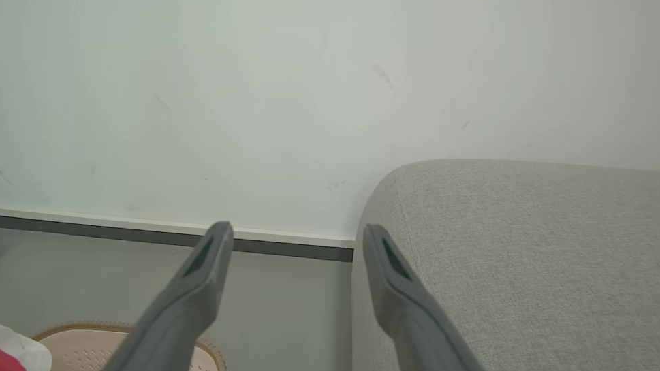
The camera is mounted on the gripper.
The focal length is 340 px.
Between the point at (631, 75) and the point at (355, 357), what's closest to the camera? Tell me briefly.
Going with the point at (355, 357).
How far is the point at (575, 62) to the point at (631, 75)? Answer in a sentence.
I get 10.1 centimetres.
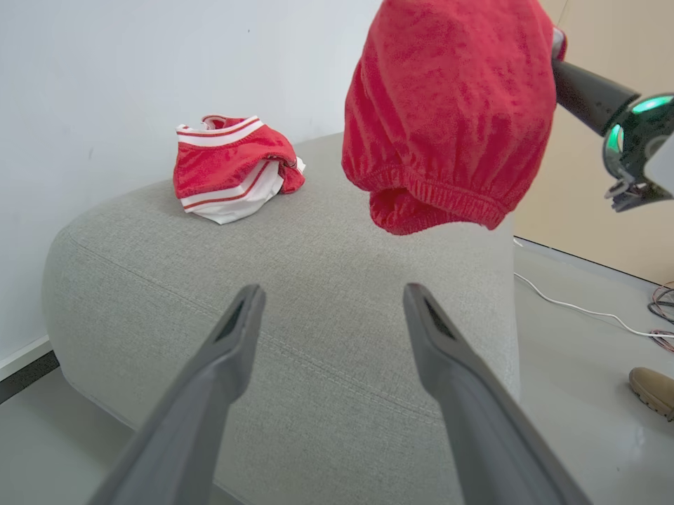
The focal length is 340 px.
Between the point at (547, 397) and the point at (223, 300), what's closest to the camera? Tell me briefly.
Going with the point at (223, 300).
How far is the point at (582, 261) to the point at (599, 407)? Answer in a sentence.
I get 93.4 centimetres.
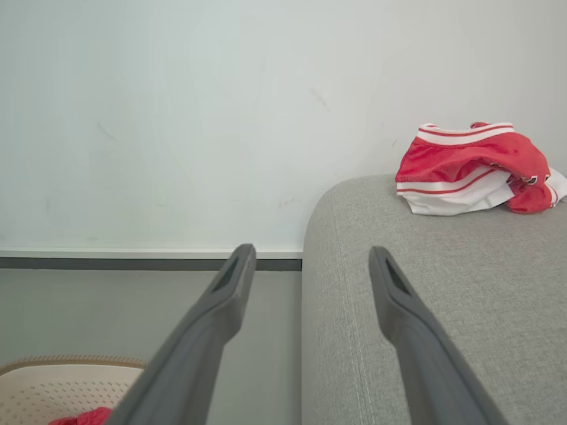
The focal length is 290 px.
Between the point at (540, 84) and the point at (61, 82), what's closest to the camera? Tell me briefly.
Going with the point at (540, 84).
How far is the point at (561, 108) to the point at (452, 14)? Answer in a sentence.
I get 30.7 centimetres.
